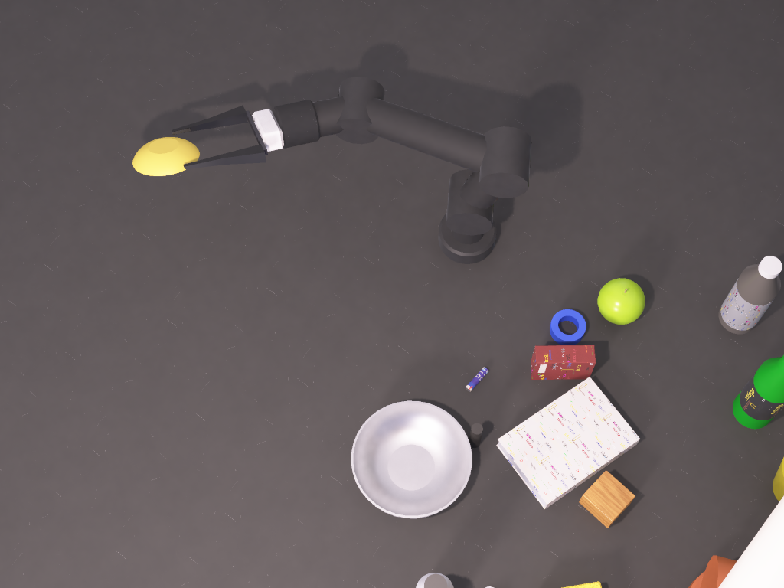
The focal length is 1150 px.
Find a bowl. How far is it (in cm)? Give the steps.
Position in the image: (164, 156)
Endpoints: (135, 156), (198, 156)
Size in pixels = 198 - 135 = 63 px
Actual size ≈ 9.2 cm
Depth = focal length × actual size / size in pixels = 1150 × 9.2 / 63 = 167.9 cm
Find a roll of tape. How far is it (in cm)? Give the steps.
Position in the image: (571, 318)
Endpoints: (550, 327), (585, 327)
Size in pixels = 585 - 550 = 35 px
Actual size ≈ 5.4 cm
Depth = focal length × actual size / size in pixels = 1150 × 5.4 / 35 = 177.4 cm
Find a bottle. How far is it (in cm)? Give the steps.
Position in the image: (751, 295)
Endpoints: (735, 283), (768, 305)
Size in pixels = √((768 - 735)² + (305 - 283)²) = 40 px
Actual size ≈ 5.7 cm
Depth = focal length × actual size / size in pixels = 1150 × 5.7 / 40 = 163.9 cm
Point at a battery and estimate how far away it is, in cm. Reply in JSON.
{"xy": [477, 379], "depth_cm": 173.6}
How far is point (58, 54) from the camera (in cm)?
200.7
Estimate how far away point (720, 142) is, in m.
1.921
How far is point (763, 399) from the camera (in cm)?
161.0
